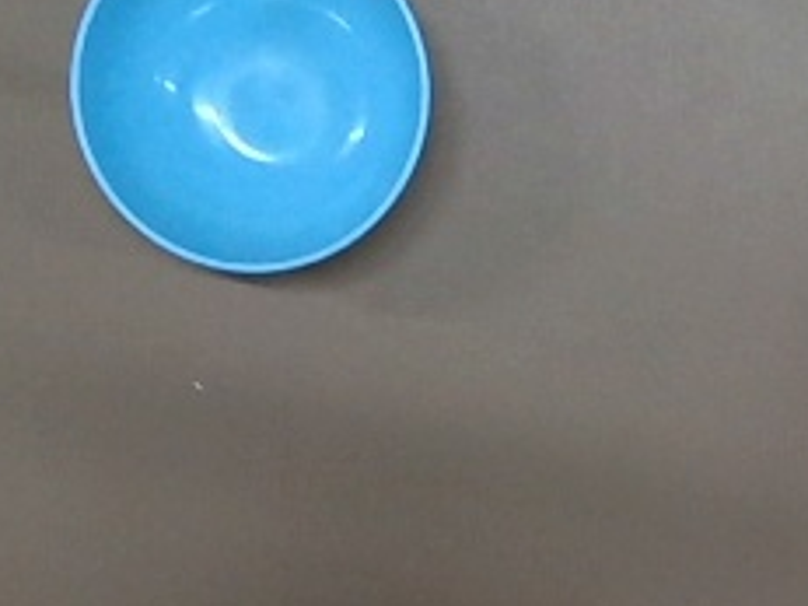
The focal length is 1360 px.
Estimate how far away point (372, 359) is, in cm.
56.8
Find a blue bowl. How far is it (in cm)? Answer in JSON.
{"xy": [250, 57], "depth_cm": 53.6}
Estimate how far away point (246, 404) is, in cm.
57.2
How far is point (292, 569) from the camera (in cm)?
58.1
